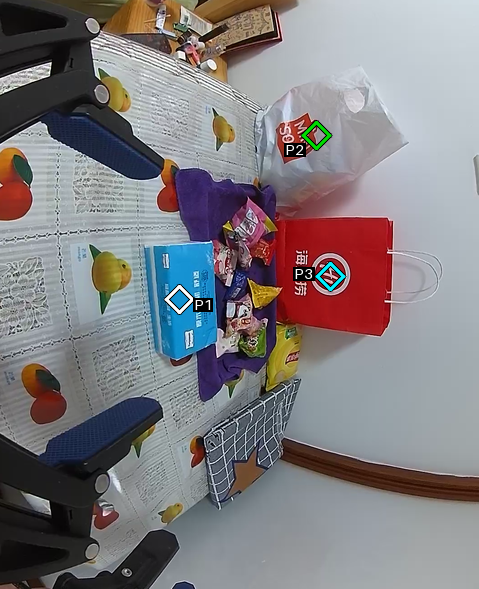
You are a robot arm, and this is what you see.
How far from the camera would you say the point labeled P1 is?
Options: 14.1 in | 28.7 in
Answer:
14.1 in
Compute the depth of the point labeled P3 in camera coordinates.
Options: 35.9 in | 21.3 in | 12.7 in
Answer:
21.3 in
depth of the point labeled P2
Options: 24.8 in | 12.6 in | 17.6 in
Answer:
17.6 in
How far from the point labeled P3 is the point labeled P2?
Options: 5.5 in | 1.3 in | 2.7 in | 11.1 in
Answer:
11.1 in
